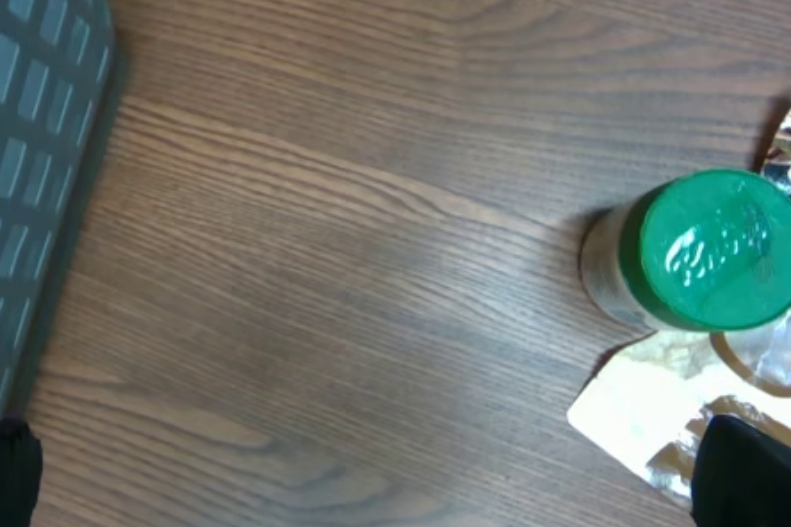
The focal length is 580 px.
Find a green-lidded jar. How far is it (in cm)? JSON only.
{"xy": [695, 259], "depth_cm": 22.5}
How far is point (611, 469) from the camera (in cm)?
29.9
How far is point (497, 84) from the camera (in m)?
0.329
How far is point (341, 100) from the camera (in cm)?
33.9
